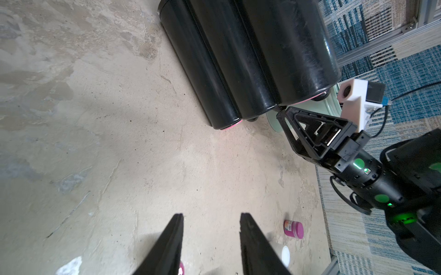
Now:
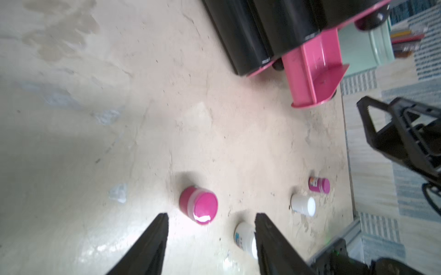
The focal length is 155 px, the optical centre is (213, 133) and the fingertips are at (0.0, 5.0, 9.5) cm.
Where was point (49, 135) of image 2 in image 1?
out of view
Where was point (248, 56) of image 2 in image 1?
[221, 115]
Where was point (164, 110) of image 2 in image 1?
[134, 169]
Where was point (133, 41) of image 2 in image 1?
[108, 104]
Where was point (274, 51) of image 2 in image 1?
[242, 114]
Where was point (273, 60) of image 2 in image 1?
[242, 119]
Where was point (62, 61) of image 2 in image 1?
[26, 129]
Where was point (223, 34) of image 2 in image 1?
[199, 92]
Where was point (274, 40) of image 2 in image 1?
[242, 107]
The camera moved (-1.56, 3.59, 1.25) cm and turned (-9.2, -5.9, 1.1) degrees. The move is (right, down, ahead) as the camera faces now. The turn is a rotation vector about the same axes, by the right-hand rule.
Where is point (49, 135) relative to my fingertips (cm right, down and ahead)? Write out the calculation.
Match in image 1: out of view, so can't triangulate
Estimated depth ≈ 12.2 cm
Right of the camera = (x - centre x) * depth / focal length = (49 - 213) * 12.2 / 155 = -12.9 cm
Down from the camera = (y - centre y) * depth / focal length = (135 - 133) * 12.2 / 155 = 0.2 cm
From the fingertips = (right, down, depth) - fingertips = (-12.9, 0.2, 12.2) - (0.0, 5.0, 9.5) = (-12.9, -4.8, 2.7) cm
Between the fingers? no
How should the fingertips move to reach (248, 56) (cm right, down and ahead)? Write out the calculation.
Match in image 1: (221, 115)
Lens distortion: small, but non-square pixels can throw off triangulation
Estimated depth ≈ 21.6 cm
Right of the camera ≈ 4.8 cm
Down from the camera ≈ -10.1 cm
From the fingertips = (right, down, depth) - fingertips = (4.8, -10.1, 21.6) - (0.0, 5.0, 9.5) = (4.8, -15.1, 12.1) cm
Between the fingers? no
